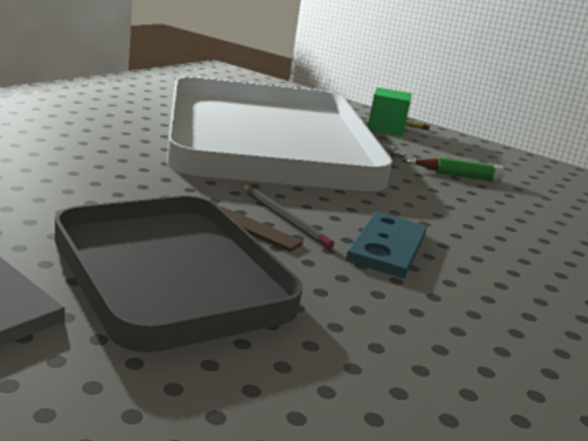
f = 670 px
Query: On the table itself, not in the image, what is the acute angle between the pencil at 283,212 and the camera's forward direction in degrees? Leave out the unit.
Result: 42
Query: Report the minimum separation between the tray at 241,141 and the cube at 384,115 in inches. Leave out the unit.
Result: 0.9
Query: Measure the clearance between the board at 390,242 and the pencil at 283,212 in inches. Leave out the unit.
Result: 0.5
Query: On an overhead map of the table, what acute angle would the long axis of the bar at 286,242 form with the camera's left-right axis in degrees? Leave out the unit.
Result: 33
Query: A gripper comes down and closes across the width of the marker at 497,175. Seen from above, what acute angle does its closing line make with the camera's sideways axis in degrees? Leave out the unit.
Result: 88
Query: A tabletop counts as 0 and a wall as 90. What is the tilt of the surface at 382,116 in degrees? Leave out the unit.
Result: 90
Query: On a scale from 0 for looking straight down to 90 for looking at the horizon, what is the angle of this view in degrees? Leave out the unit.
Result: 66
